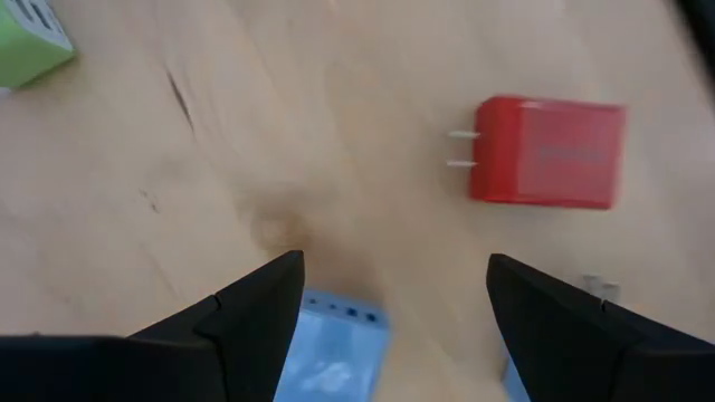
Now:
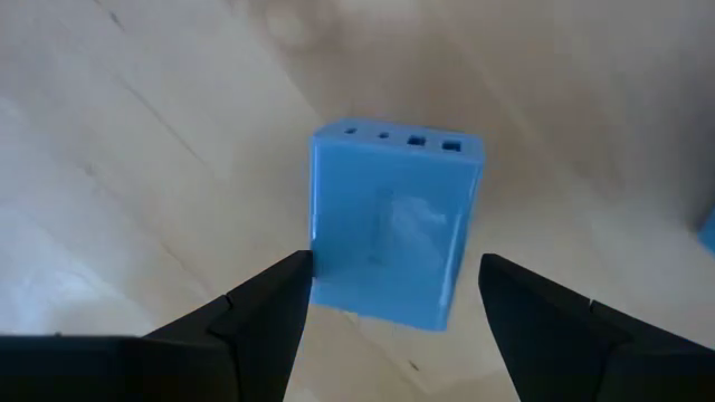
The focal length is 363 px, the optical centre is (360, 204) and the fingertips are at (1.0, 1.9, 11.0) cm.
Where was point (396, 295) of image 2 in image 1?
out of view
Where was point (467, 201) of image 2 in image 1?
[377, 362]
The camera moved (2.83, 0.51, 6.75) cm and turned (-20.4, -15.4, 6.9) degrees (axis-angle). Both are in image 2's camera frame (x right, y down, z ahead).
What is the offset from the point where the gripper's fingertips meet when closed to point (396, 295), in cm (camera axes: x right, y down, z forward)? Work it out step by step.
Match in image 1: out of view, so can't triangulate
Estimated depth ≈ 10.4 cm
Right of the camera = (x - centre x) * depth / focal length = (396 - 360) * 10.4 / 363 = 1.0 cm
Down from the camera = (y - centre y) * depth / focal length = (295 - 204) * 10.4 / 363 = 2.6 cm
From the fingertips = (right, down, depth) - fingertips = (1.0, 2.6, 10.4) - (1.0, 1.9, 11.0) = (0.0, 0.7, -0.6) cm
Would the fingertips close on that exact spot? yes
